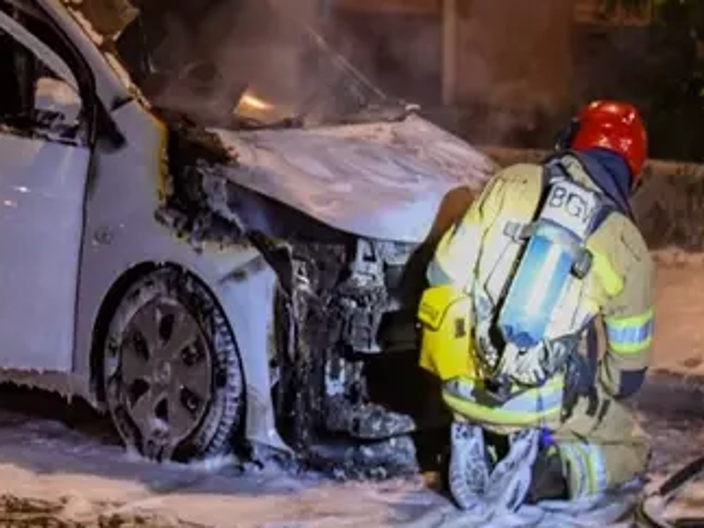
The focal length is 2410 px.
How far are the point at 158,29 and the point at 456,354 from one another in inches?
72.7

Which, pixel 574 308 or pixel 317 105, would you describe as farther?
pixel 317 105

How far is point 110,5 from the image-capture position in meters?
8.32

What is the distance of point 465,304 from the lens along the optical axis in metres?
7.29

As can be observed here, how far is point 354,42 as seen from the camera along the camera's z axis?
1631 centimetres

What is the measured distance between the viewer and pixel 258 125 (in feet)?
26.9

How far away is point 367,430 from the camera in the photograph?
7720 millimetres

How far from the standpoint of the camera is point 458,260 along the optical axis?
7314 millimetres

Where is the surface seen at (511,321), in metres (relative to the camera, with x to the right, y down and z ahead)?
(0.47, 0.17, 7.19)

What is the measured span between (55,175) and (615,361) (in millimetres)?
1941

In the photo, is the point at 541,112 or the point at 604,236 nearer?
the point at 604,236

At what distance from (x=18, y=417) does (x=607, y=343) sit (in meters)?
2.30

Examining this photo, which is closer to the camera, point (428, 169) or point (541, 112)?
point (428, 169)

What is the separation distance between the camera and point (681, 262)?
1142 centimetres

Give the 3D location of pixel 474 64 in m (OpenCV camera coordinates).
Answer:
(0.80, -1.32, 15.94)

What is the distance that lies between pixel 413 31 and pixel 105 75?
328 inches

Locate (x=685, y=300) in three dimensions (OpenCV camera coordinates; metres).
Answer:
(1.45, 0.15, 10.64)

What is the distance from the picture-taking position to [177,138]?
7.77m

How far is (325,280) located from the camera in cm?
763

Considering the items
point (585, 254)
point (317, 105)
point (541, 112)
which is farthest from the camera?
point (541, 112)

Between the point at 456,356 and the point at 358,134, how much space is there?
130 centimetres

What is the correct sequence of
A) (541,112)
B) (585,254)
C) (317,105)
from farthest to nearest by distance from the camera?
(541,112) > (317,105) > (585,254)

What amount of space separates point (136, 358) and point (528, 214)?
56.2 inches
